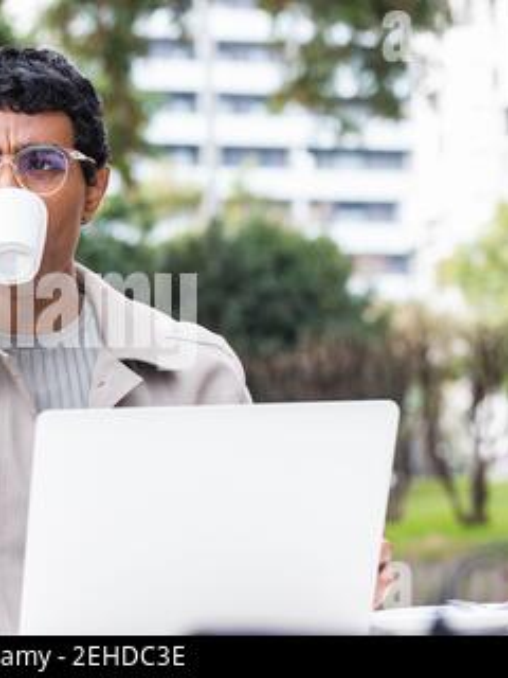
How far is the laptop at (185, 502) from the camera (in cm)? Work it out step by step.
Endpoints: (28, 519), (385, 514)
Real size ≈ 32.0 cm
Size in the image = √((385 - 28)² + (519 - 514)²) = 357 px
Focal length ≈ 1860 px
Depth = focal length · real size / size in the image = 1860 · 32.0 / 357 = 166.7 cm
